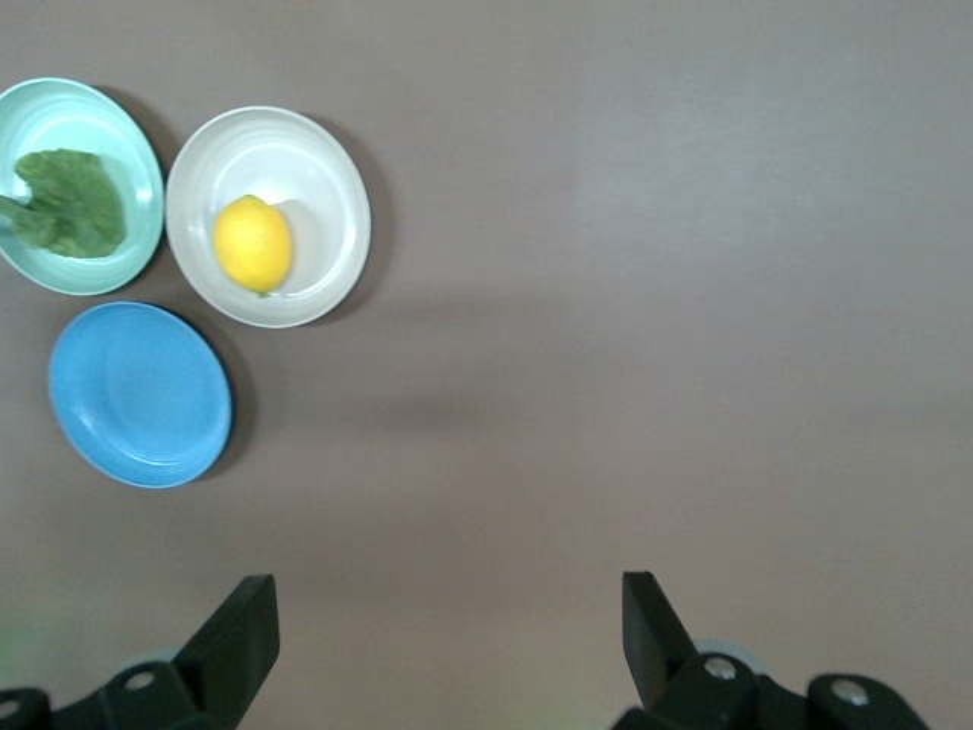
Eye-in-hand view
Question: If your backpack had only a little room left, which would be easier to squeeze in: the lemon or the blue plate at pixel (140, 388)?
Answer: the lemon

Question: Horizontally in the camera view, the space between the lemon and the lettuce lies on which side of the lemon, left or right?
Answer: left

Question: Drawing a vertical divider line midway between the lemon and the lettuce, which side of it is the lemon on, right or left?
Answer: right

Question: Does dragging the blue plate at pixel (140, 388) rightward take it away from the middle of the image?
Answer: no

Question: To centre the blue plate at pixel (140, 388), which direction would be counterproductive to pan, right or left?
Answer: right

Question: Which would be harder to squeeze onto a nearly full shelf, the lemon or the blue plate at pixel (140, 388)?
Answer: the blue plate

